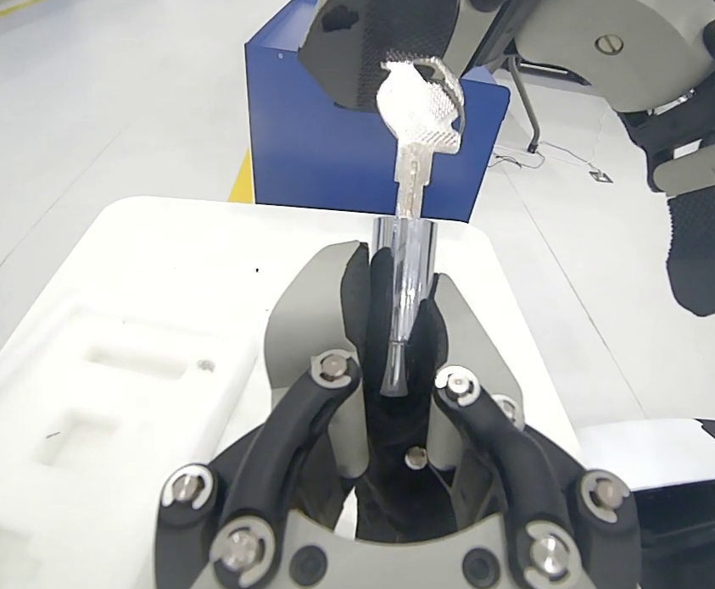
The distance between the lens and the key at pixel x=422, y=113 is 5 in.
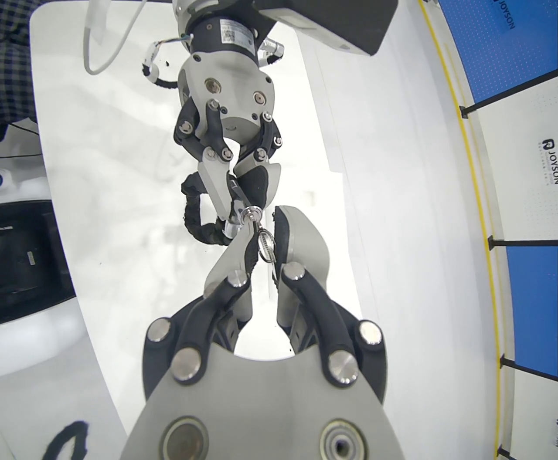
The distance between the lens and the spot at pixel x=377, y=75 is 64 in.
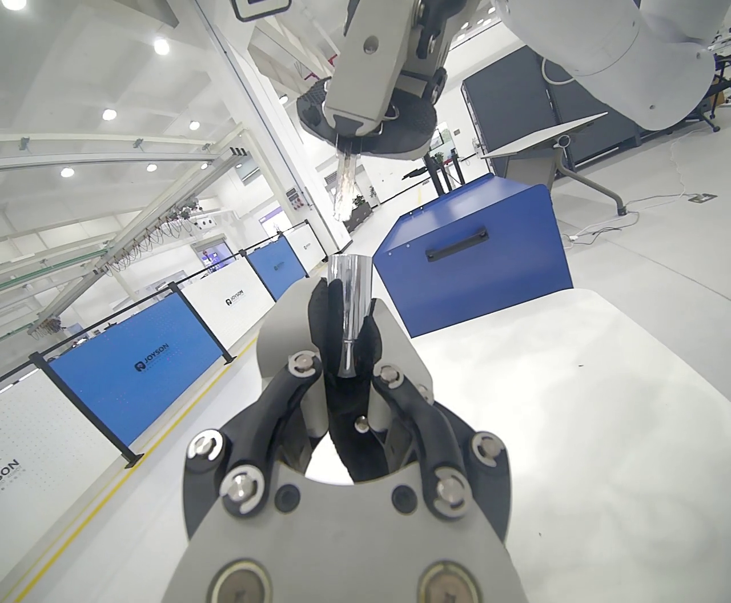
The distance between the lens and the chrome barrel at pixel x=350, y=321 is 4 in.
